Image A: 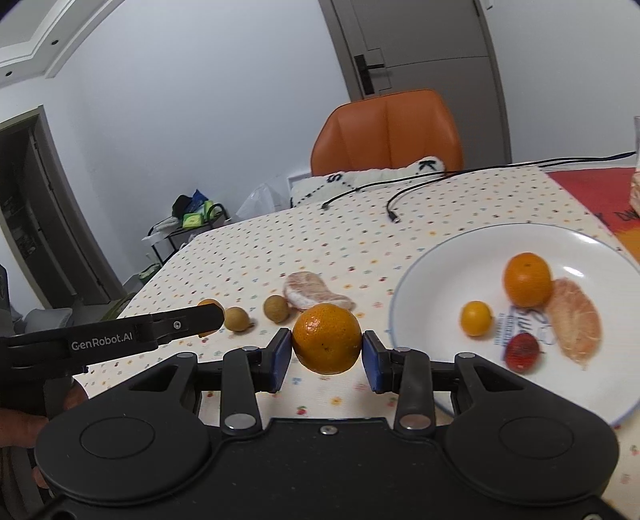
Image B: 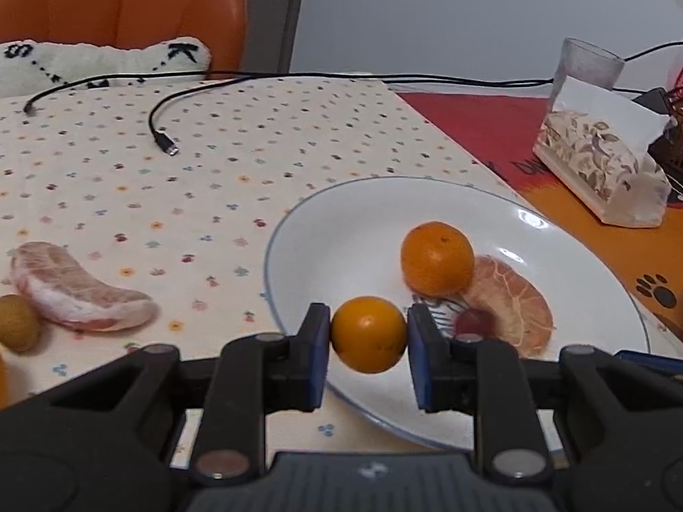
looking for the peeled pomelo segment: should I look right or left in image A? Right.
